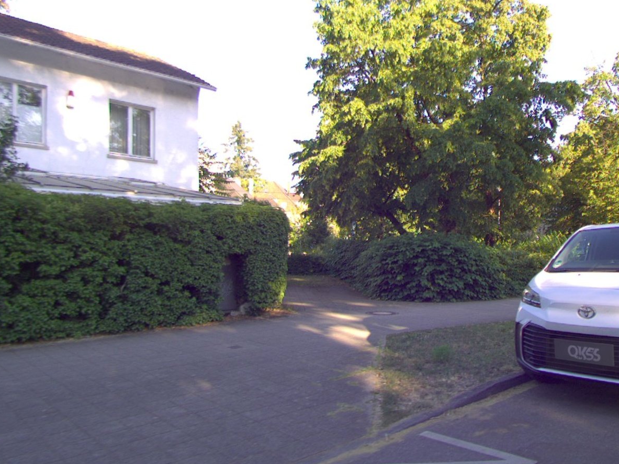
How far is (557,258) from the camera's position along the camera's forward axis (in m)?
6.03

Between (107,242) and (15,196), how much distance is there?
1.53m

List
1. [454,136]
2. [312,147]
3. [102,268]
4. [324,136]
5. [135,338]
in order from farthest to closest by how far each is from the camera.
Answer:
[312,147]
[324,136]
[454,136]
[102,268]
[135,338]

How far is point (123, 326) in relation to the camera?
9.23m

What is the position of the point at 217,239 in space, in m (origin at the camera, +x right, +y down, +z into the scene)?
(-1.79, 0.15, 10.51)

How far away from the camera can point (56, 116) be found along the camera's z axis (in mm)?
13974

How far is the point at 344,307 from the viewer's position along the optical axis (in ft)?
41.9

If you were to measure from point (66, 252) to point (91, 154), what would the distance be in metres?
6.48

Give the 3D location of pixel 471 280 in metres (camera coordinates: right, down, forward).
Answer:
(4.88, 1.39, 15.17)

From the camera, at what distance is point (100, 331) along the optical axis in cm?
905

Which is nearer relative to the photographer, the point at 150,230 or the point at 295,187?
the point at 150,230

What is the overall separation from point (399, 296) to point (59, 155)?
9942mm

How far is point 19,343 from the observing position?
823 centimetres

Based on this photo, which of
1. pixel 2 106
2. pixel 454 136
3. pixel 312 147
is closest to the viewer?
pixel 2 106

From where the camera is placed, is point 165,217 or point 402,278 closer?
point 165,217

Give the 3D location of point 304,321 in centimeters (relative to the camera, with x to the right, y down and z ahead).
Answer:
(-8, 171, 1029)

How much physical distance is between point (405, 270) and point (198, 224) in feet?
24.7

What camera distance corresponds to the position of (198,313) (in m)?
10.2

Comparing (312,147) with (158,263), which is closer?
(158,263)

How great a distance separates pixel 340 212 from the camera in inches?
746

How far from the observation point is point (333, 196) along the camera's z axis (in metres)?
20.0

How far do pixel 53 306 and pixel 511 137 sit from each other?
49.4ft

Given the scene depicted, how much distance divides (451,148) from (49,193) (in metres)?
12.4
